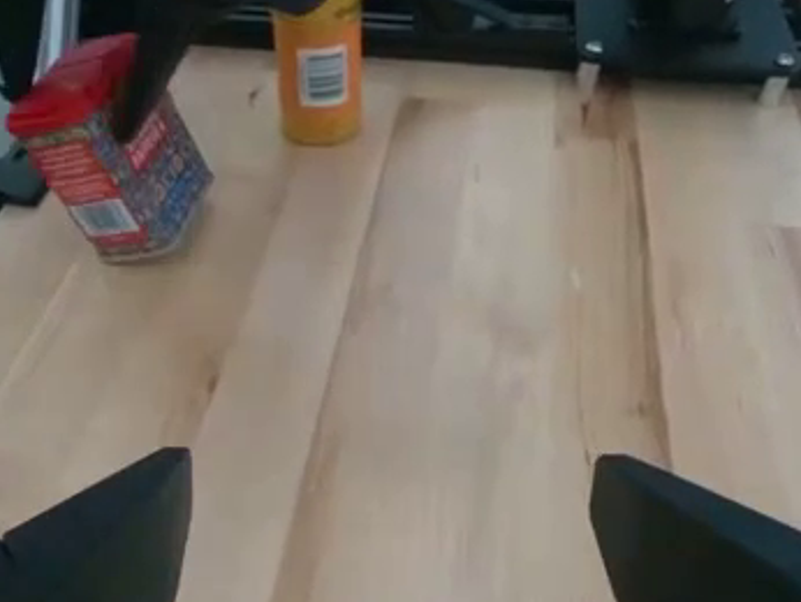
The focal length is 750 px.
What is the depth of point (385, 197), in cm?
39.5
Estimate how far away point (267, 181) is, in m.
0.407
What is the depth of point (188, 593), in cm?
26.2
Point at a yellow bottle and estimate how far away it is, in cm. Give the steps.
Location: (320, 35)
Endpoints: (278, 59), (359, 59)
Span in the image = 359 - 278 = 81 px
Real span ≈ 4.3 cm
Depth = focal length · real span / span in the image = 750 · 4.3 / 81 = 39.8 cm
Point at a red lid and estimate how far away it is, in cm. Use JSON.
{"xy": [72, 91], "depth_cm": 30.7}
